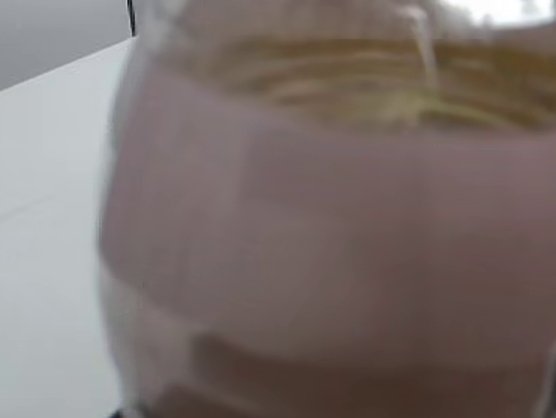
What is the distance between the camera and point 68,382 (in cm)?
24.1

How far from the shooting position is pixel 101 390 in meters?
0.236

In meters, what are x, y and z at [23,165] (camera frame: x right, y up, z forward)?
(-0.122, 0.021, 0.374)

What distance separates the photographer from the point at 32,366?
0.815 feet

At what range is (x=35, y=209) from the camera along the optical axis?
33.7 cm

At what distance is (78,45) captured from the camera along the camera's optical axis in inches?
23.30

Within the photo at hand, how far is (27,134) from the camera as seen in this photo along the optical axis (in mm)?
407

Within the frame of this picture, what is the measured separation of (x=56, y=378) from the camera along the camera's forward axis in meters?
0.243

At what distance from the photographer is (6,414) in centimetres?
23.1

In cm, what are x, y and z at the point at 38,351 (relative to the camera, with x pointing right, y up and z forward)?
(-7.8, -4.6, 25.4)

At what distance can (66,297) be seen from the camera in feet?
0.918
